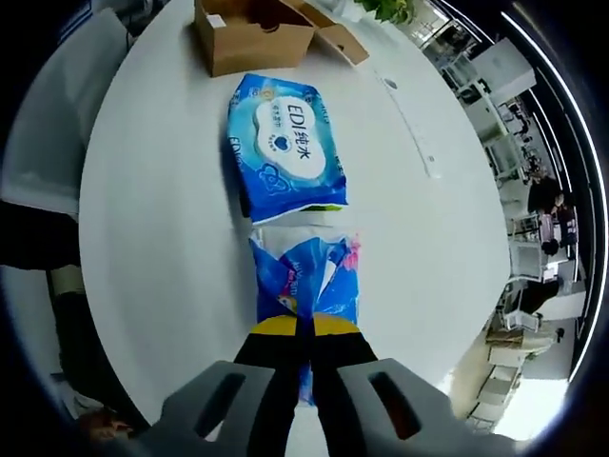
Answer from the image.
[request] In actual dimensions, is the wet-wipe pack near column 305, row 264 or the blue soft pack near column 280, row 132 shorter in length?
1. the blue soft pack
2. the wet-wipe pack
[reply] 2
[request] Tell me whether the wet-wipe pack near column 305, row 264 has to head closer to the camera or farther from the camera to reach the blue soft pack near column 280, row 132.
1. closer
2. farther
[reply] 2
[request] Down or up in the picture: which way must the blue soft pack near column 280, row 132 go to end up at the wet-wipe pack near column 305, row 264?
1. up
2. down
[reply] 2
